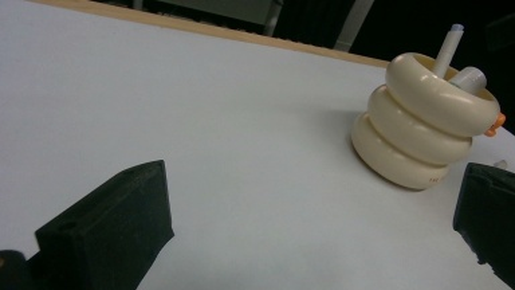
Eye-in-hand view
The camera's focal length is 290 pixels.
The width across the cream ringed pen holder @ (423, 118) works out to 9.8 cm.
As the crow flies, the cream ringed pen holder @ (423, 118) to the white marker @ (448, 47) is 8.0 cm.
